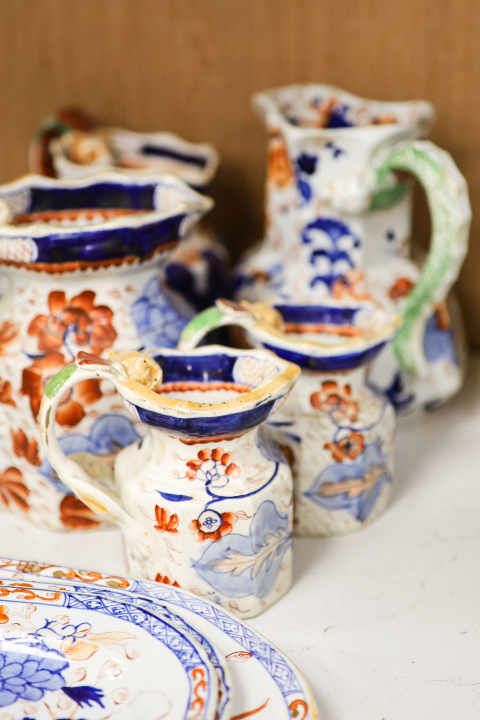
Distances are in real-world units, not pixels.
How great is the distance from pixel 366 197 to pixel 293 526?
0.25 meters

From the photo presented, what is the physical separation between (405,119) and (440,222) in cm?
13

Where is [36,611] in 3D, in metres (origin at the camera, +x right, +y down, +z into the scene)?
(-0.11, 0.13, 0.49)

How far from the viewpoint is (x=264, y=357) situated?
21.0 inches

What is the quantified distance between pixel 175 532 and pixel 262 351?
12cm

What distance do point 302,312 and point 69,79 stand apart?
433mm

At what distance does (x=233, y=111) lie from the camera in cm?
90

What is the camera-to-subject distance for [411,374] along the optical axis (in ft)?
2.31

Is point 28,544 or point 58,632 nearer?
point 58,632

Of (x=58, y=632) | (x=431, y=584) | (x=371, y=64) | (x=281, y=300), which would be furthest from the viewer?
(x=371, y=64)

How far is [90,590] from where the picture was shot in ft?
1.65

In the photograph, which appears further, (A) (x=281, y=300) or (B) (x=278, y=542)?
(A) (x=281, y=300)

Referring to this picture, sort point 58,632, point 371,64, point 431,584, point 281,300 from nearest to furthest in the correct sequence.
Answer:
1. point 58,632
2. point 431,584
3. point 281,300
4. point 371,64

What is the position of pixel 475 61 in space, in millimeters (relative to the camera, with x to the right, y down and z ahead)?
(214, -272, 816)

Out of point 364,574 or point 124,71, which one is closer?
point 364,574

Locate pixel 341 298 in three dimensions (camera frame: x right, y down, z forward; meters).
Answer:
(0.07, -0.05, 0.66)

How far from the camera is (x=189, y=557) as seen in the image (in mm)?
511

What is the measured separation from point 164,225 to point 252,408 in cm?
16

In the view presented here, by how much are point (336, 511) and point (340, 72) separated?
45 centimetres

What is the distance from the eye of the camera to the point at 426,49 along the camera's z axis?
825 mm

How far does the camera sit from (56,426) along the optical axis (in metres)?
0.59

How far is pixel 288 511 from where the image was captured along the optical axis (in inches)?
21.1

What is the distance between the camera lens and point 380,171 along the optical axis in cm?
67
